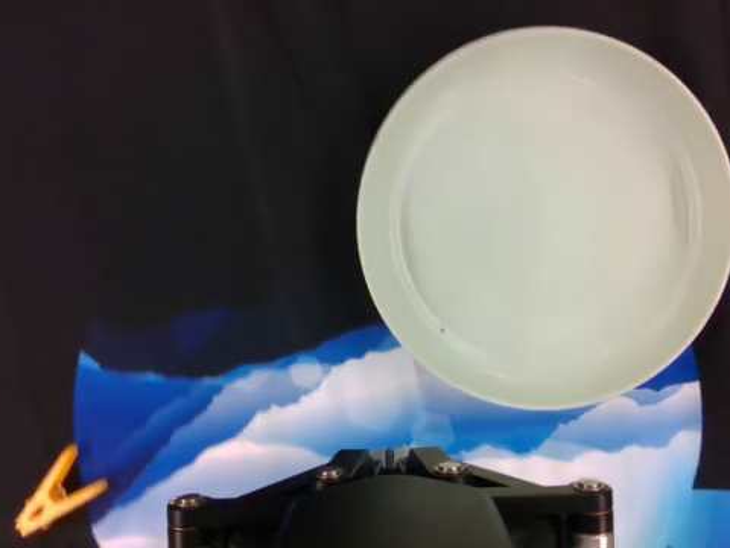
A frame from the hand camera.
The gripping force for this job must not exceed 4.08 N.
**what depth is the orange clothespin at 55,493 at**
I'd say 0.407 m.

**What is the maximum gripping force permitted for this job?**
The maximum permitted gripping force is 4.08 N.

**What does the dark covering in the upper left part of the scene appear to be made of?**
It appears to be made of fabric.

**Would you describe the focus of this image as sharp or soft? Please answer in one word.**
Soft

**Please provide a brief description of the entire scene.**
A large, round, pale dish rests on a dark surface, partly over a printed area of blue sky and white clouds. An orange clip shaped like a clothespin lies near the lower left corner. Black gripper parts are visible along the bottom edge.

